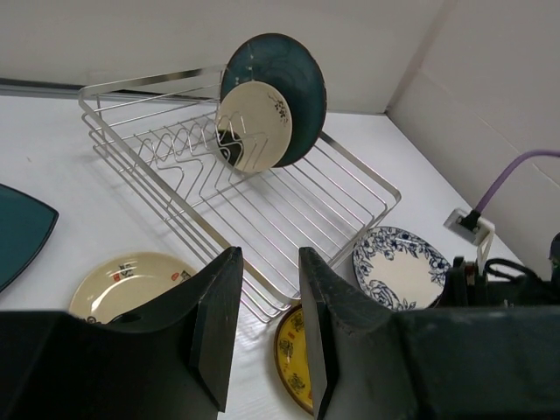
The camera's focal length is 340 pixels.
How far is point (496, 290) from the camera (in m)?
0.35
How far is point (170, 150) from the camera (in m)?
0.59
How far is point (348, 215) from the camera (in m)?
0.65
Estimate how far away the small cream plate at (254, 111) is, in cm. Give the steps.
Physical span ~ 14.5 cm
Opposite edges: (238, 86), (274, 164)
Span in the image = sqrt((274 - 238)**2 + (164 - 86)**2) = 86 px
Depth = focal length * physical span / span in the image = 340 * 14.5 / 86 = 57.3 cm
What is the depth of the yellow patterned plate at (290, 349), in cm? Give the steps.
Physical span ~ 10.4 cm
Opposite edges: (286, 313), (296, 401)
Span in the image = sqrt((296 - 286)**2 + (401 - 313)**2) = 89 px
Depth = focal length * physical span / span in the image = 340 * 10.4 / 89 = 39.7 cm
